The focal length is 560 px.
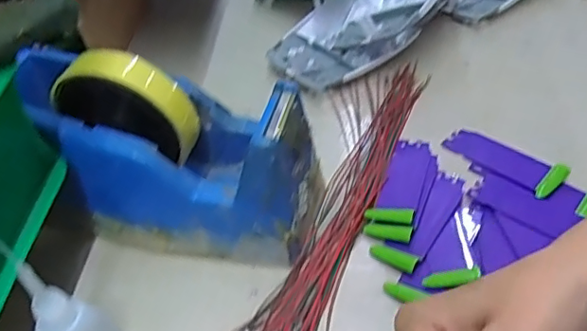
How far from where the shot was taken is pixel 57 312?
0.263 metres

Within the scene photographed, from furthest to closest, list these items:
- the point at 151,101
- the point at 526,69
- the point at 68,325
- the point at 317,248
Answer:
the point at 526,69
the point at 317,248
the point at 151,101
the point at 68,325

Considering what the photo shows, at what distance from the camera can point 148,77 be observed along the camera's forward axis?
301mm

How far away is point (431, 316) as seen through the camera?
0.232 m

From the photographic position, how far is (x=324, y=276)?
0.324 m

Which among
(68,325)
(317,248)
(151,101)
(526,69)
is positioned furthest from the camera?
(526,69)

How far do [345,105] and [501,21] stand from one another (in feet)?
0.560

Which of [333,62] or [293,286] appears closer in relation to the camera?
[293,286]

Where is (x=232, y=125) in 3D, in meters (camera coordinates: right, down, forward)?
(-0.038, -0.025, 0.349)

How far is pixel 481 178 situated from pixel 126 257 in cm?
23.5

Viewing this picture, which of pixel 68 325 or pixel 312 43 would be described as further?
pixel 312 43

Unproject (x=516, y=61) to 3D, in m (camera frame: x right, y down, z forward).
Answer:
(0.184, -0.086, 0.457)

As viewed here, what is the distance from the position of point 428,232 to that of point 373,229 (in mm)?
34

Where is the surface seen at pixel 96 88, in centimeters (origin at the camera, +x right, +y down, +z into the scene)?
(-10.6, -4.1, 30.2)

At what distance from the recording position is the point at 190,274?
1.124ft

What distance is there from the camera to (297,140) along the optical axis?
312mm

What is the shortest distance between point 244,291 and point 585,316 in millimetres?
184

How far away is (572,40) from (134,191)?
374mm

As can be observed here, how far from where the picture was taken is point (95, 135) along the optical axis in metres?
0.306

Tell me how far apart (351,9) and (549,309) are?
0.326 meters

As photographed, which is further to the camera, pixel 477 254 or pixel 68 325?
pixel 477 254

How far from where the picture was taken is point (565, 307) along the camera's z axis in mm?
214

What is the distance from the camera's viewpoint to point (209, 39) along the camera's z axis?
54.1cm
